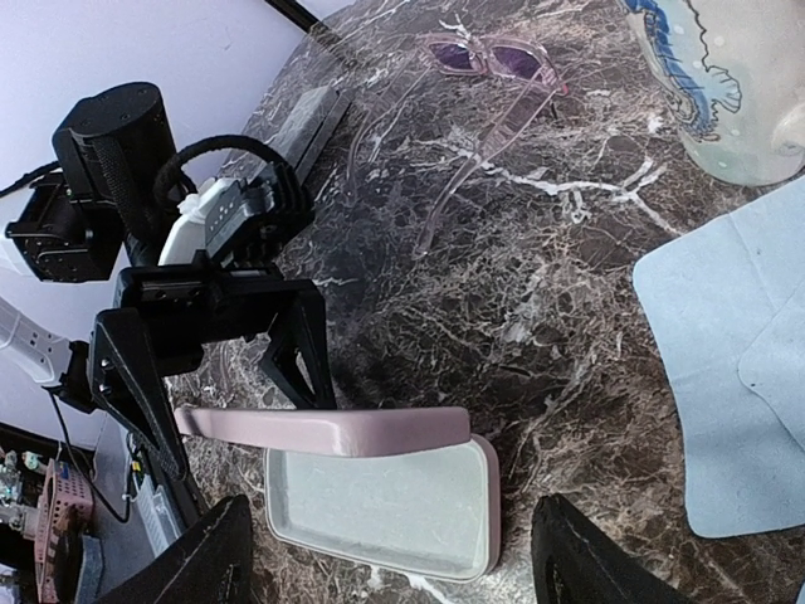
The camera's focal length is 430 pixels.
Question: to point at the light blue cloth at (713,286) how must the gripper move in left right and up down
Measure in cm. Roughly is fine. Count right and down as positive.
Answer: (13, -3)

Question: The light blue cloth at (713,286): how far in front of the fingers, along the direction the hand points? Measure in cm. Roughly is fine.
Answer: 7

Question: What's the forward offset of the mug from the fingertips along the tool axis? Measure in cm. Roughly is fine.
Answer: 5

